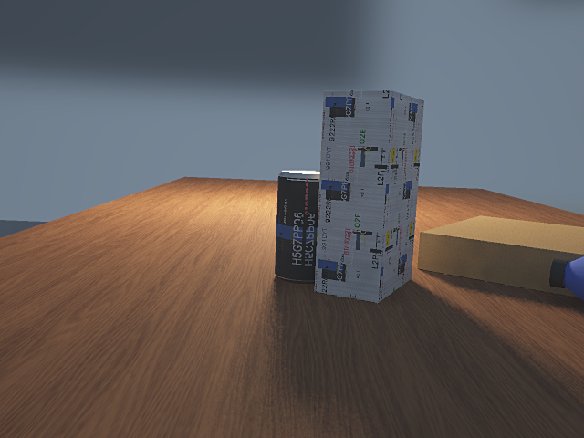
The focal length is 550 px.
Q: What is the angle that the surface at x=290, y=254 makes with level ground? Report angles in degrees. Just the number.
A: 90
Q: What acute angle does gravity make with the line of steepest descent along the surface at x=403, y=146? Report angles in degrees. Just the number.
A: 0
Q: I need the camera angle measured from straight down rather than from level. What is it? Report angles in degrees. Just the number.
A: 82
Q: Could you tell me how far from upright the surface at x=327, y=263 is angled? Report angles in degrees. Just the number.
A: 0
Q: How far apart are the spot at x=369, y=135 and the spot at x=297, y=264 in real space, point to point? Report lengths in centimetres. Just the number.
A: 16.3
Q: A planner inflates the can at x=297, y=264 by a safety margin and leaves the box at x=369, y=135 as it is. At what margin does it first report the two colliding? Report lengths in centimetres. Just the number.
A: 0.5
